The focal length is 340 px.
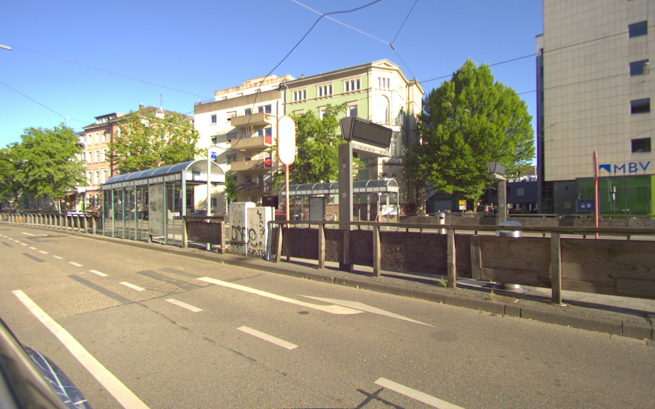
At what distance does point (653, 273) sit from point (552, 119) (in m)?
36.0

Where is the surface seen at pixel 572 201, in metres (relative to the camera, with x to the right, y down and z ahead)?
(23.91, -0.15, 32.55)

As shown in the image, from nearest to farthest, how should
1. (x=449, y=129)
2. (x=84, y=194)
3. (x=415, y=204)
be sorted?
(x=449, y=129) < (x=415, y=204) < (x=84, y=194)

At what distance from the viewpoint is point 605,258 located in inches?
168

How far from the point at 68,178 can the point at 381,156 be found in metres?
62.3

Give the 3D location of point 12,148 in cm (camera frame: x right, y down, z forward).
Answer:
(-5658, -967, 6212)

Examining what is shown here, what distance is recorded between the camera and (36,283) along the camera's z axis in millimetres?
6874

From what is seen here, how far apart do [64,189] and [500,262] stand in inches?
2702

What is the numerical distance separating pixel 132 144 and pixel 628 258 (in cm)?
5019

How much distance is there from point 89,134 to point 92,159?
4607mm

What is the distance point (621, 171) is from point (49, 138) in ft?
250

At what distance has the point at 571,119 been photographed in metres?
32.4

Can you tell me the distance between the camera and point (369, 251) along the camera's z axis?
661 cm

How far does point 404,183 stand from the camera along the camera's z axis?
129 feet

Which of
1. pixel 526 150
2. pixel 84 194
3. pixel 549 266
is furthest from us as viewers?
pixel 84 194

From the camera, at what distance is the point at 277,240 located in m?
8.29

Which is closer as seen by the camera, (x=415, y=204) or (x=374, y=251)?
(x=374, y=251)

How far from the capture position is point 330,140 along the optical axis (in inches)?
1344

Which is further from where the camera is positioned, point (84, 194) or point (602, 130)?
point (84, 194)

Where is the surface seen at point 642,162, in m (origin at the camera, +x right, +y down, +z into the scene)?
(24.58, -3.04, 26.13)

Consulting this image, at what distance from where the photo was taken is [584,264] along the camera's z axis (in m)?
4.43

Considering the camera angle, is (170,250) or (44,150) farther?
(44,150)

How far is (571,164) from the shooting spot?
106ft
